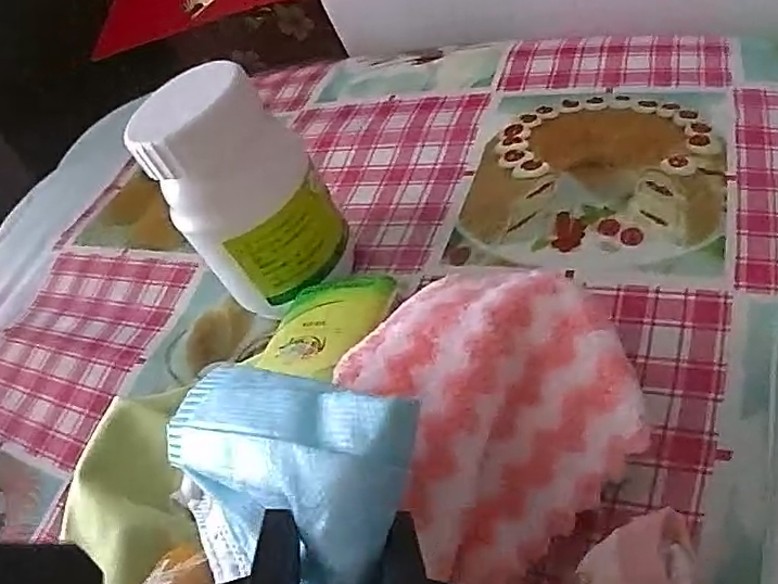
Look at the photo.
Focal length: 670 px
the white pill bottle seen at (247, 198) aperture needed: 6 centimetres
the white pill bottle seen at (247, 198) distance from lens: 23 centimetres
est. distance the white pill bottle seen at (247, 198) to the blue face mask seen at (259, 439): 13 centimetres
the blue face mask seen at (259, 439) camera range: 13 centimetres
